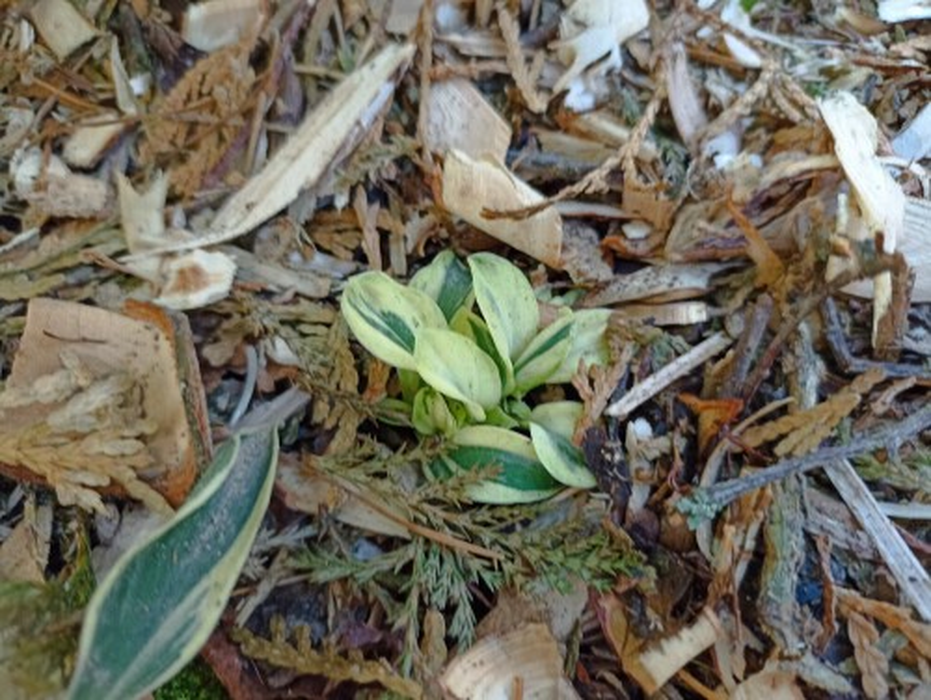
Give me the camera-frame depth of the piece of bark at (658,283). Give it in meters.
0.358 m

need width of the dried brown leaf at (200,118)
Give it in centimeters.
2.0 cm

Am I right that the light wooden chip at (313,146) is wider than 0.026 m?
no

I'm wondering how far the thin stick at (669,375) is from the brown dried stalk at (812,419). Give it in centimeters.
3.4 cm

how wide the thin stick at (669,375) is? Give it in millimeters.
4 mm

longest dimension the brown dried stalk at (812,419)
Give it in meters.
0.034 m

